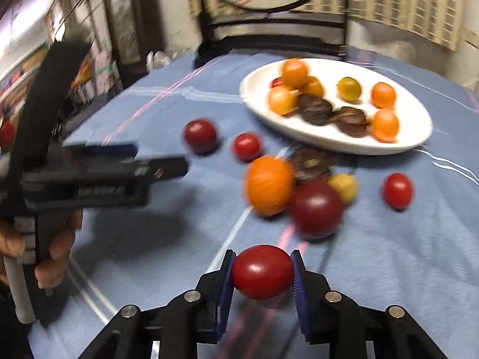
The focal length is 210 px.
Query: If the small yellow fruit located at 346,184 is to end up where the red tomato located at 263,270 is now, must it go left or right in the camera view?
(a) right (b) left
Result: b
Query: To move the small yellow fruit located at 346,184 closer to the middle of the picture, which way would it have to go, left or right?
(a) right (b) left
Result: b
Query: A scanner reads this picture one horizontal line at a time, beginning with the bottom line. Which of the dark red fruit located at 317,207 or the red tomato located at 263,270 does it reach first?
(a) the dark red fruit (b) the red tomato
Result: b
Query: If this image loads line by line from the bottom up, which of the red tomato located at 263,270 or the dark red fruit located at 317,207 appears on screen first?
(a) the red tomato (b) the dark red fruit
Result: a
